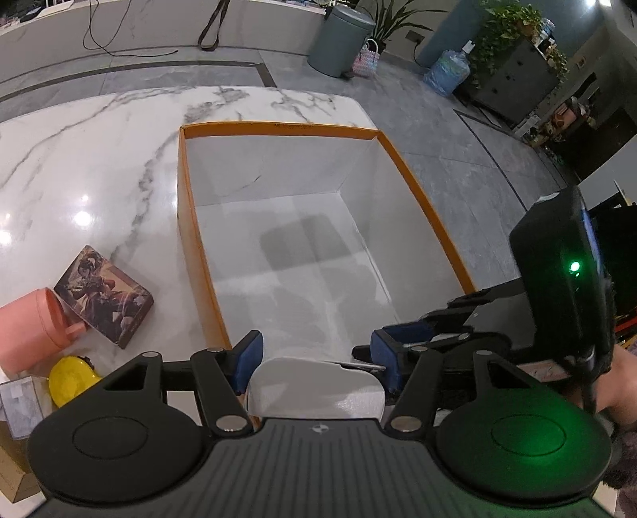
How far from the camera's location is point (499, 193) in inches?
62.02

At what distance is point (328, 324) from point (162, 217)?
0.21 metres

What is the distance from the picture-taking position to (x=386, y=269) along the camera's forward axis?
0.34 meters

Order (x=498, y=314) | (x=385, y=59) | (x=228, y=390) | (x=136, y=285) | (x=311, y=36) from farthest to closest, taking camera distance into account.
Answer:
(x=385, y=59) > (x=311, y=36) > (x=136, y=285) > (x=498, y=314) > (x=228, y=390)

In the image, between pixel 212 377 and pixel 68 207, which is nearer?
pixel 212 377

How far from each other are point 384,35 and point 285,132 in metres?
1.85

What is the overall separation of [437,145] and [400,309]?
146.5cm

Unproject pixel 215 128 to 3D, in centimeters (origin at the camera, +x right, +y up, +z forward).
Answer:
(-8.5, 11.1, 21.1)

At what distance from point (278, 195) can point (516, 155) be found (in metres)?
2.82

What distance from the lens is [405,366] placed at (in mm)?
101

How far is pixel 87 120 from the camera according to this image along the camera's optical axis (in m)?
0.28

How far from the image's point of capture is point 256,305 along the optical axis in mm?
280

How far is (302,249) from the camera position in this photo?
1.076 ft

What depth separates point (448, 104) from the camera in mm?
1971

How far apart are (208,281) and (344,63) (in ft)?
5.33

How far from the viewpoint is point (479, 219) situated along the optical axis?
4.263 feet

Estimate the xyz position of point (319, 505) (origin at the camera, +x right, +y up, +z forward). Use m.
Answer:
(0.000, -0.040, 0.038)

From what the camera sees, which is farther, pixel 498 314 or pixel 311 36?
pixel 311 36

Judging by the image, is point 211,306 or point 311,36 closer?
point 211,306

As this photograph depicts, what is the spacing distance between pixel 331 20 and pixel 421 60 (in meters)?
1.17

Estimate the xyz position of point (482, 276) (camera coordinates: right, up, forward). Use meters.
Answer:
(0.671, -0.045, 1.109)

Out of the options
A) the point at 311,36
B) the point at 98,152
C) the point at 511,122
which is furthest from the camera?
the point at 511,122

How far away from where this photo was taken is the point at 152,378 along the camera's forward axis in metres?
0.07
